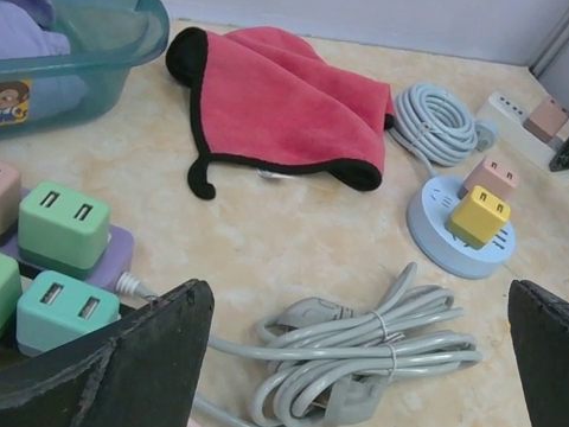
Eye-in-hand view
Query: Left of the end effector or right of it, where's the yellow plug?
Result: right
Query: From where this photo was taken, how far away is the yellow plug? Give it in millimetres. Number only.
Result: 446
